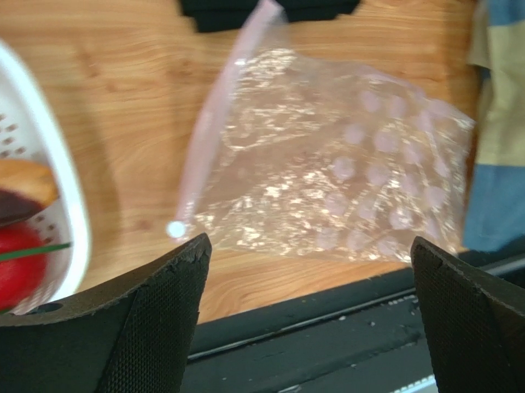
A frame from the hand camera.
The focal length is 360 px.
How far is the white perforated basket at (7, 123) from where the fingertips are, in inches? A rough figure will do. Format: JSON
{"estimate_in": 13}
